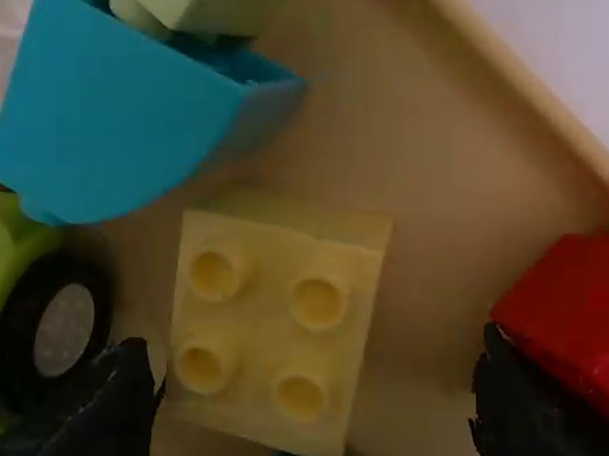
| the blue curved block at 114,109 depth from viewpoint (mm) | 74 |
| the pale yellow four-stud brick at 276,321 depth from viewpoint (mm) | 86 |
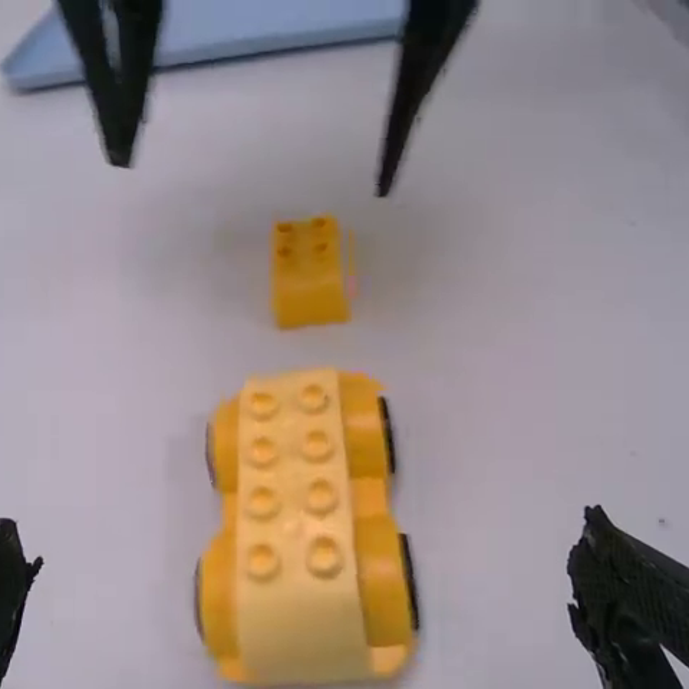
| the yellow block at 310,272 depth from viewpoint (mm) | 238 |
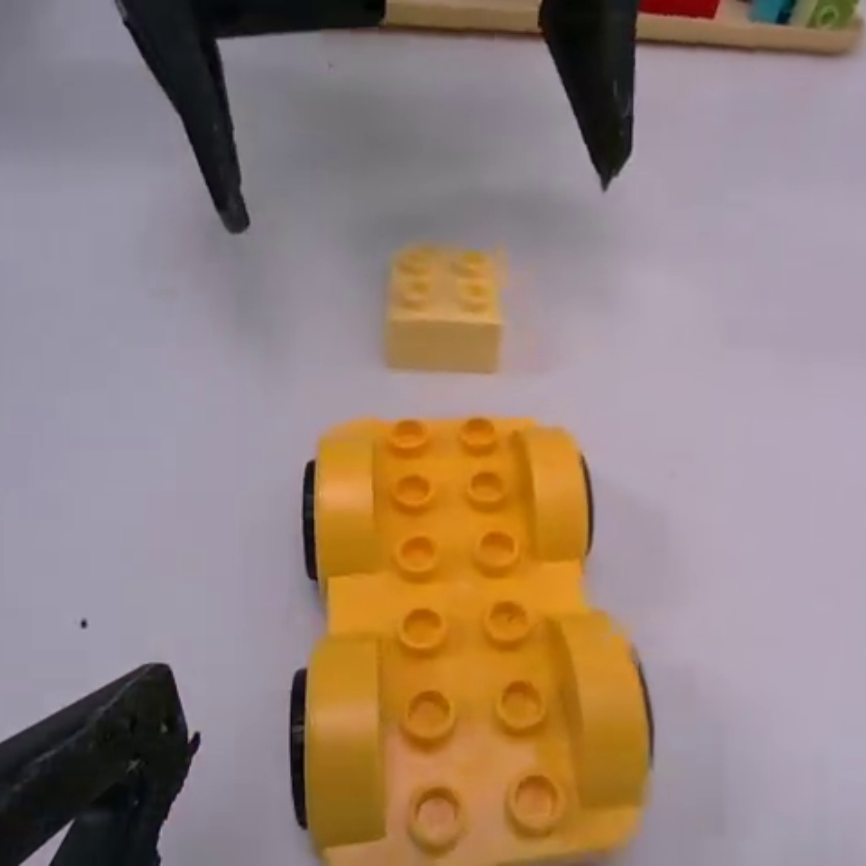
| the brick at 444,309 depth from viewpoint (mm) | 200 |
